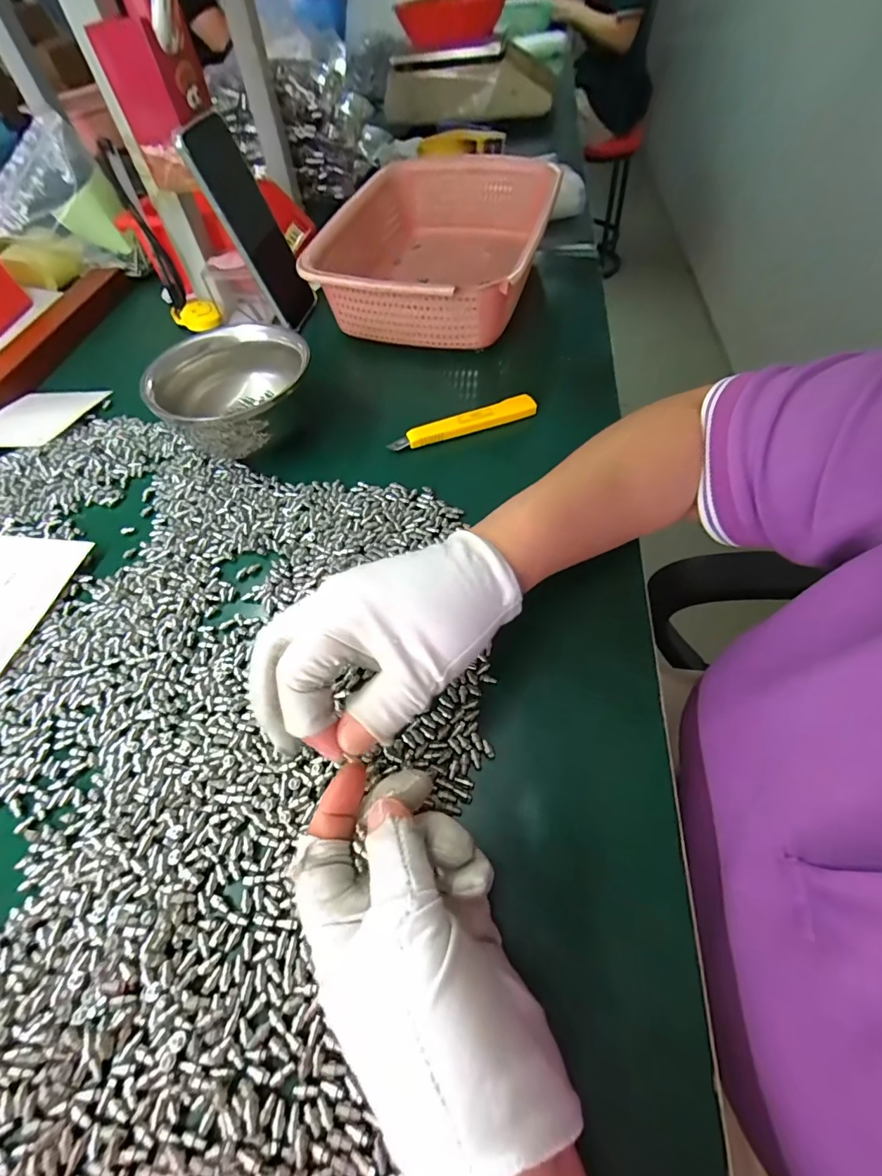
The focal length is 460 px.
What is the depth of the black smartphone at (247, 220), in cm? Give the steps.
Edges: (192, 122), (302, 326)
Physical size across the line of sight ≈ 23.1 cm
Size in the image = √((302 - 192)² + (326 - 122)²) = 232 px
Distance = focal length × physical size / size in the image = 460 × 23.1 / 232 = 45.8 cm
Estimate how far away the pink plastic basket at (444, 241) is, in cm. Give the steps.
Edges: (303, 250), (537, 250)
Physical size across the line of sight ≈ 25.8 cm
Size in the image = 537 - 303 = 234 px
Distance = focal length × physical size / size in the image = 460 × 25.8 / 234 = 50.7 cm
